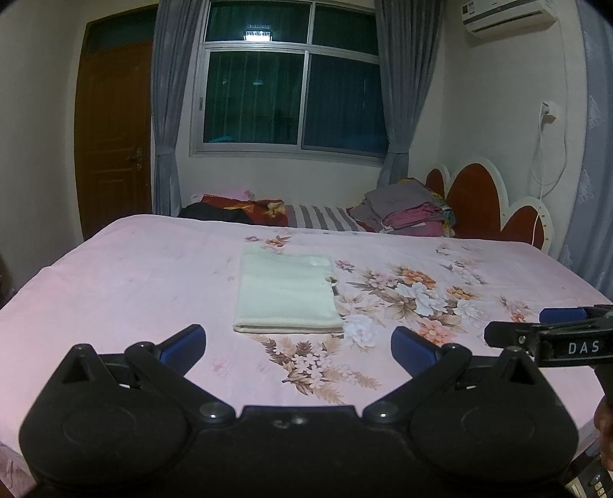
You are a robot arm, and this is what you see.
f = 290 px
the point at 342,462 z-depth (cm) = 4
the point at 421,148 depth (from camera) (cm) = 219
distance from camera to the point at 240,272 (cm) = 57
